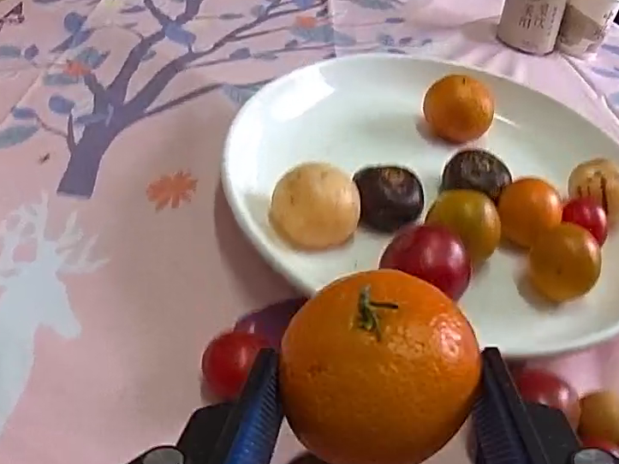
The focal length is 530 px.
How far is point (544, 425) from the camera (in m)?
0.090
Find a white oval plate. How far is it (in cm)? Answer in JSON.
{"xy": [351, 98], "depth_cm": 35.2}
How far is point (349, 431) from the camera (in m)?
0.098
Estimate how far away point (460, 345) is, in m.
0.106
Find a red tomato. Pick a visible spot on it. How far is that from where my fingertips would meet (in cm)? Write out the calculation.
Where the fingertips would meet: at (376, 370), depth ≈ 13.1 cm
Red tomato: at (425, 258), depth ≈ 21.6 cm
Ahead = object depth - fingertip depth = 21.6 - 13.1 = 8.5 cm
Right of the fingertips ≈ 2.0 cm
Down from the fingertips ≈ -2.4 cm
Total distance = sqrt(ahead^2 + right^2 + down^2) = sqrt(8.5^2 + 2.0^2 + (-2.4)^2) = 9.1 cm
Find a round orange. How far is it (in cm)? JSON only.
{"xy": [381, 369], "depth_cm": 9.8}
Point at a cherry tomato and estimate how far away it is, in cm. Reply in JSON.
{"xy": [231, 360], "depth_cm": 18.7}
